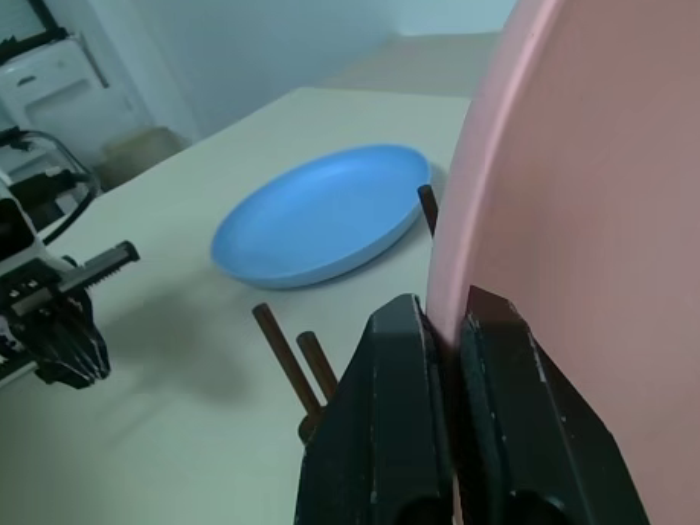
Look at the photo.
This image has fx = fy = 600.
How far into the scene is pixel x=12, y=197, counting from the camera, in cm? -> roughly 32.7 cm
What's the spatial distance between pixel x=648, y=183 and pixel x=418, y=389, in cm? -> roughly 8.5 cm
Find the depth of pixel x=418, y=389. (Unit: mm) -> roughly 68 mm
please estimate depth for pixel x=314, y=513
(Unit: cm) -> roughly 6.0 cm
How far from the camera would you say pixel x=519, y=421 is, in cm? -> roughly 6.4 cm
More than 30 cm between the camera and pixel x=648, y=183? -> nope
